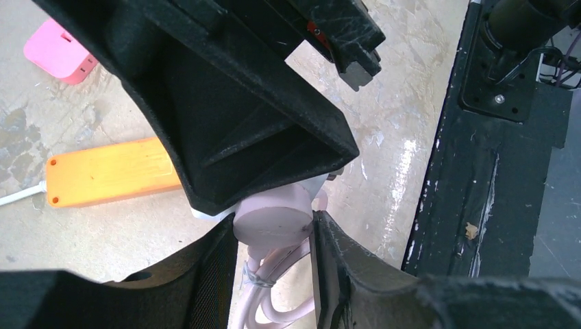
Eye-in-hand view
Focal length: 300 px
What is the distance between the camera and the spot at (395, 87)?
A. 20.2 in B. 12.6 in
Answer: B. 12.6 in
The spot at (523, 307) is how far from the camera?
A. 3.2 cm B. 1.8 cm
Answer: A. 3.2 cm
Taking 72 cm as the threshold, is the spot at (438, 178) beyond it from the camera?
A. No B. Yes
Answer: A. No
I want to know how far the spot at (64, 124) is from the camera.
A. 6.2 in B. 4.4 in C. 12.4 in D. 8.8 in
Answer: C. 12.4 in
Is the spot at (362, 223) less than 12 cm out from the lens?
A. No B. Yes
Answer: A. No
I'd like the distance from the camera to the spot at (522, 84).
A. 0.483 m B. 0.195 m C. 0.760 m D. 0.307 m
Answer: D. 0.307 m
